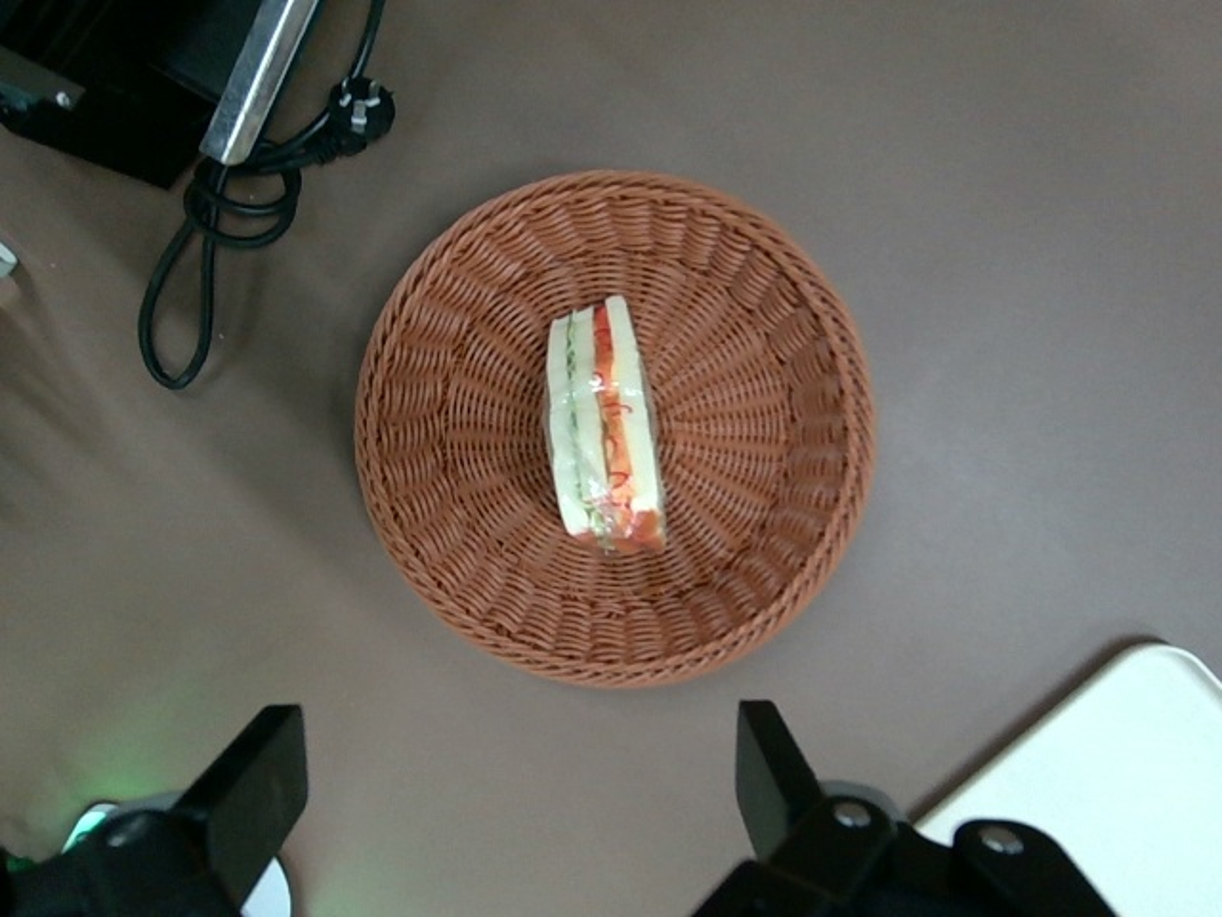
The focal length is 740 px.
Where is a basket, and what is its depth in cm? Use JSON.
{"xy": [764, 325], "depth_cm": 44.1}
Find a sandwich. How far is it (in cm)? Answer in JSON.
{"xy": [606, 423], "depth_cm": 37.4}
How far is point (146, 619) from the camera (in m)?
0.505
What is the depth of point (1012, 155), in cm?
43.7
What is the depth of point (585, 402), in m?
0.385
